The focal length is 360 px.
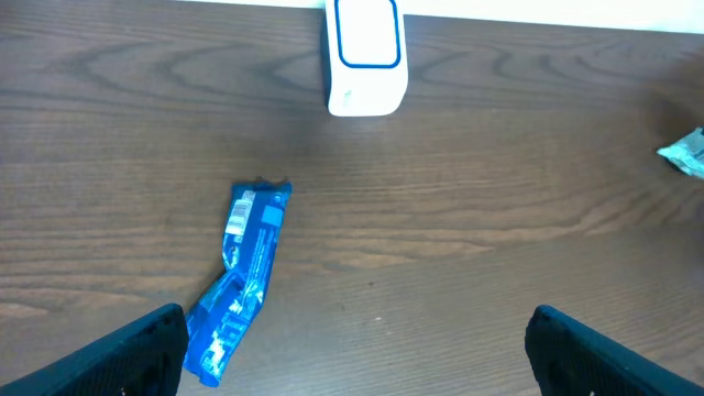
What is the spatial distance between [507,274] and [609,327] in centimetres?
14.7

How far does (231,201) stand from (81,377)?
322 mm

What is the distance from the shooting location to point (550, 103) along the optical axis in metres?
0.526

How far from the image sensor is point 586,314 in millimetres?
427

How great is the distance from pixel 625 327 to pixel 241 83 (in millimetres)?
550

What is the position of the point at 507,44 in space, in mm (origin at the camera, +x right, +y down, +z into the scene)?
(234, -236, 544)

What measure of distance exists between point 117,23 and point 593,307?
65.4 cm

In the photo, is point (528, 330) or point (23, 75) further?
point (23, 75)

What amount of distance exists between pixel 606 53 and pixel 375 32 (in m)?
0.456

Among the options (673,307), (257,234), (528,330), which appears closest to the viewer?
(528,330)

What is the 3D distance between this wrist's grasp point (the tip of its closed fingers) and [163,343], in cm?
4.6

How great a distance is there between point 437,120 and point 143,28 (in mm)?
369

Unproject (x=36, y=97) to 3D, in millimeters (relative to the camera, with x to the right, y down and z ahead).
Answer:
(-322, -102, 357)

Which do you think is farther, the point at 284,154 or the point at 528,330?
the point at 284,154

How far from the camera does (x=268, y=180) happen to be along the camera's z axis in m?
0.387

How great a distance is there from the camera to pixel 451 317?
38.6cm

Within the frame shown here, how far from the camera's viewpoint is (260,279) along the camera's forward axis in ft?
1.062

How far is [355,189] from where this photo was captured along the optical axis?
0.408 meters

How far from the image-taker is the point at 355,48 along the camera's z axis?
1.256ft

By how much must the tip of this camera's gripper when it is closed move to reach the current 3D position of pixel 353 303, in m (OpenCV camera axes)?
(-0.001, 0.073, 0.271)

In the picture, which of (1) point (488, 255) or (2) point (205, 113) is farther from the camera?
(1) point (488, 255)

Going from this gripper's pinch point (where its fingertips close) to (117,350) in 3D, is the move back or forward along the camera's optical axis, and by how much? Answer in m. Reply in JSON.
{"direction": "back", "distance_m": 0.026}

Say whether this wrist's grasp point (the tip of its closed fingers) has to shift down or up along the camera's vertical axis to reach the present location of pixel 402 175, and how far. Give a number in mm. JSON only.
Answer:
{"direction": "up", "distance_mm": 61}

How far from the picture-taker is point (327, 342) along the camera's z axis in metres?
0.348

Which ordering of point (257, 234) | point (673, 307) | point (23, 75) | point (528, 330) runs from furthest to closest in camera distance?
point (673, 307), point (23, 75), point (257, 234), point (528, 330)

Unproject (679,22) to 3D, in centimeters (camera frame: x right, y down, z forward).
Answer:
(58.4, -31.8, 64.0)

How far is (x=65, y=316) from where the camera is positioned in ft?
1.001
